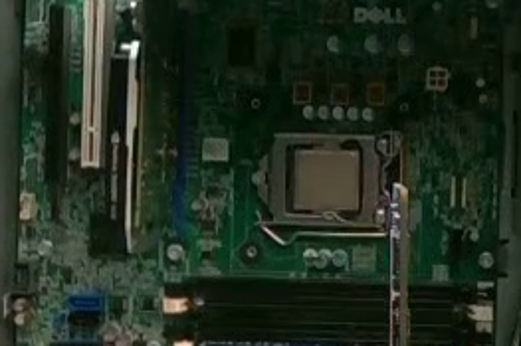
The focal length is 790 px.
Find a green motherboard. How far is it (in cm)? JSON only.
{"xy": [276, 97], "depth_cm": 39.7}
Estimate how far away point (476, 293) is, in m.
0.39
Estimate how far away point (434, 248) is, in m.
0.40
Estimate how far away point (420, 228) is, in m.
0.40
